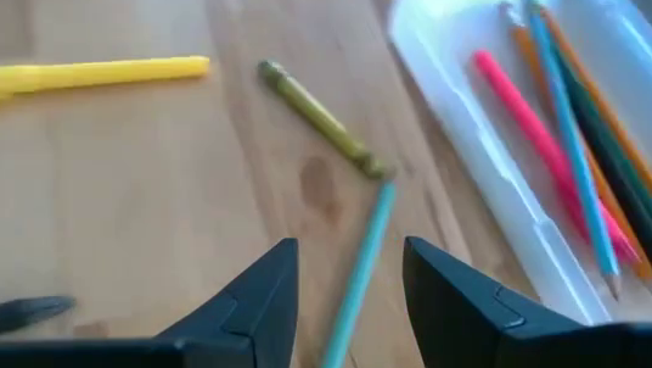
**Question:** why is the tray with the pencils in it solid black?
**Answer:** it isn't black, the tray is a pale, see-through white.

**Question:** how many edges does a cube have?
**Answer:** 12 edges

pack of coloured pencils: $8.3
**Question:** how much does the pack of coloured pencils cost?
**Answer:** $8.3

**Question:** What's the distance to point column 159, row 255 from the camera position?
**Answer:** 0.162 m.

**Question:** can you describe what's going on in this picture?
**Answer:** a black two-fingered gripper is over a wooden surface with a few coloured sticks, like pencils or crayons, lying on it. at the upper right there's a pale, see-through tray with more coloured pencils inside. the picture is a bit blurry.

**Question:** how far is the yellow marker at column 61, row 77 from the teal pencil at column 352, row 284 in real life
**Answer:** 0.159 m.

**Question:** Camera-to-point column 287, row 250 range?
**Answer:** 0.096 m.

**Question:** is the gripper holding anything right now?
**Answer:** no, its fingers look open

